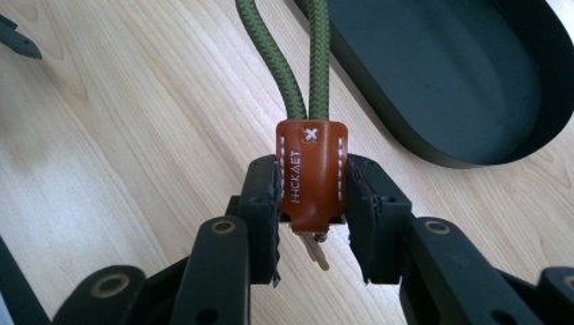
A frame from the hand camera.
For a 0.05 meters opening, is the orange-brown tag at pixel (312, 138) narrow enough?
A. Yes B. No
A. Yes
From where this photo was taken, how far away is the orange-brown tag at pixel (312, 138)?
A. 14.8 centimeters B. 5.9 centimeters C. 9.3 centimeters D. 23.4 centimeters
C. 9.3 centimeters
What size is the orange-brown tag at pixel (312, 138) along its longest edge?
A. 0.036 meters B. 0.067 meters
A. 0.036 meters
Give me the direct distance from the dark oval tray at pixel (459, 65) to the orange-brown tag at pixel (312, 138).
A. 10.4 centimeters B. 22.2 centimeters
B. 22.2 centimeters
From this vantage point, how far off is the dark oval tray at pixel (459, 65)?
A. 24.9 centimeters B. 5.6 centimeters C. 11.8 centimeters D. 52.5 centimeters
A. 24.9 centimeters
